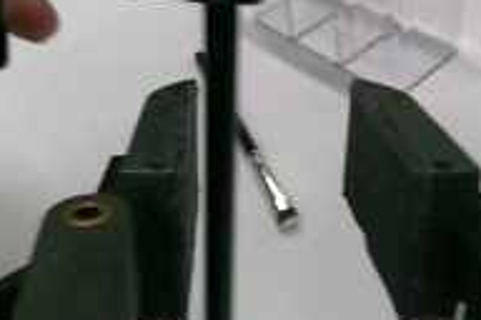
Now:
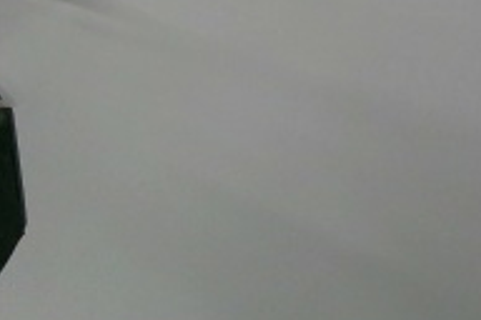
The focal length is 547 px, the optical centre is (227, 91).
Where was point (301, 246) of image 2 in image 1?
out of view
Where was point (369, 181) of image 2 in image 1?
out of view
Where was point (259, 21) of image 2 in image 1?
out of view
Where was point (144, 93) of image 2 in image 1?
hidden
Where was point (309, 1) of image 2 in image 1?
out of view
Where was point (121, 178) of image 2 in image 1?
out of view
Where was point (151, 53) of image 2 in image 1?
hidden
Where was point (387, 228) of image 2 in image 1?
out of view
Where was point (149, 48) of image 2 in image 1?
hidden
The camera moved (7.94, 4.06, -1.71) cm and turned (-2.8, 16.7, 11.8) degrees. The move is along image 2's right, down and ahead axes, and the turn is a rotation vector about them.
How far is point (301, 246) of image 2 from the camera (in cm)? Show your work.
In image 1: out of view, so can't triangulate
Depth ≈ 20.0 cm
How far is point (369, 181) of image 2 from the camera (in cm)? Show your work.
In image 1: out of view, so can't triangulate
Depth ≈ 21.5 cm
